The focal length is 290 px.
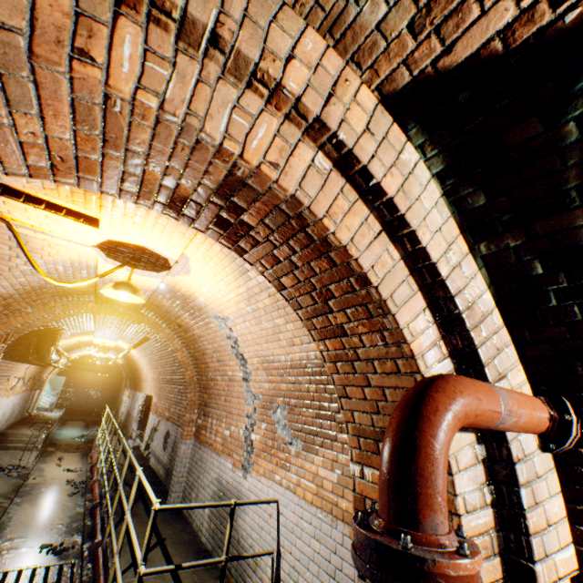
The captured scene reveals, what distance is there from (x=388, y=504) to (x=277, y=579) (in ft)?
11.0

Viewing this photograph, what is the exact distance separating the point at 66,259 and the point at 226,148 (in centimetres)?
394

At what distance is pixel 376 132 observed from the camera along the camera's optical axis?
1387 mm

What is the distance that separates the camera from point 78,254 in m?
3.83

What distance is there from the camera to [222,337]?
495 centimetres

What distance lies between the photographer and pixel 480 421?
1222 mm

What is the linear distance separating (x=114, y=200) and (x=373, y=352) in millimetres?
2400

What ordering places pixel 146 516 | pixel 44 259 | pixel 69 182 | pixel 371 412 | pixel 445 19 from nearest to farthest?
pixel 445 19, pixel 69 182, pixel 371 412, pixel 44 259, pixel 146 516

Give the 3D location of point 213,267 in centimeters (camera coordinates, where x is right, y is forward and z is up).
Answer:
(-95, 354, 29)

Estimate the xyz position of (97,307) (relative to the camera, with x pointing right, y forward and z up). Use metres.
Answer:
(-4.10, 6.15, -0.34)

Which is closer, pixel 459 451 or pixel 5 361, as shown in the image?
pixel 459 451

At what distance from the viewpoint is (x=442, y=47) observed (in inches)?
49.7

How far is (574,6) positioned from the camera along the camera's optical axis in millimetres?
1031

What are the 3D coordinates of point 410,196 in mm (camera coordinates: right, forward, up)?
(585, 1436, 469)

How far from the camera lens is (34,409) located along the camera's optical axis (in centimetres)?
1623

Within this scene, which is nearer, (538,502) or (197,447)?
(538,502)

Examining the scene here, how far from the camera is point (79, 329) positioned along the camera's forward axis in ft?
31.7

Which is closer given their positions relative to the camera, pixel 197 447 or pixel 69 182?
pixel 69 182

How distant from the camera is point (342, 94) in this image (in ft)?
4.27

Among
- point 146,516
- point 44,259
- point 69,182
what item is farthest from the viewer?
point 146,516

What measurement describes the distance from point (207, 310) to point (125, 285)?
1.56 metres

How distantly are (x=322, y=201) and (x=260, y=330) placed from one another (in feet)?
9.21

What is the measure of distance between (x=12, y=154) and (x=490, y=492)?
2.62 m
